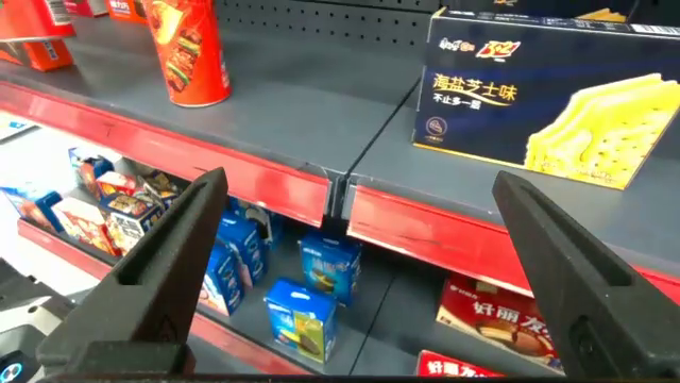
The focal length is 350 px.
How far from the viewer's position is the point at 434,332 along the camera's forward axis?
589mm

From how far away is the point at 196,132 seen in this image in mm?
351

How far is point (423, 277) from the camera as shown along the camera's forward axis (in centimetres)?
66.3

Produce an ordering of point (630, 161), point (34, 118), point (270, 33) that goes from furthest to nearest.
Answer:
point (270, 33), point (34, 118), point (630, 161)

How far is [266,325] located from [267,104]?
40.2 cm

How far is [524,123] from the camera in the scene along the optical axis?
0.948ft

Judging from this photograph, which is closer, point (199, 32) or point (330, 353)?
point (199, 32)

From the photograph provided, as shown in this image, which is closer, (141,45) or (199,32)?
(199,32)

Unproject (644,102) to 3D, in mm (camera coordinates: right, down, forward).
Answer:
(217, -62, 245)

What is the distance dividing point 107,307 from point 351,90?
390 mm

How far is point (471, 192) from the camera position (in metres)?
0.28

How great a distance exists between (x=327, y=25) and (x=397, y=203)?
14.62 inches

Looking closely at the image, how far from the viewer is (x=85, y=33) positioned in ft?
1.89

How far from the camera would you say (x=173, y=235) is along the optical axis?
0.300 feet

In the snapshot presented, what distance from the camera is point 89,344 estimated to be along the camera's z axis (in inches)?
2.39

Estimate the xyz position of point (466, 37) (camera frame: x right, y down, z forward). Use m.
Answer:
(0.099, -0.118, 0.268)

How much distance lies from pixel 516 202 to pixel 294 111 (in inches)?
12.27
